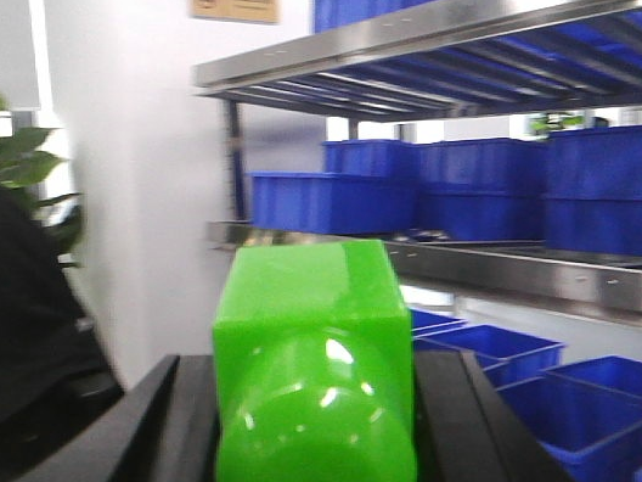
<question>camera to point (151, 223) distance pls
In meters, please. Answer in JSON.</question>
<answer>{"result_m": 2.11}</answer>
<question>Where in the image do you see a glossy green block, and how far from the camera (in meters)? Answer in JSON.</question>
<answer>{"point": [311, 323], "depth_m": 0.09}</answer>
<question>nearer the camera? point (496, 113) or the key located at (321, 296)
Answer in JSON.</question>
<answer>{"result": null}</answer>
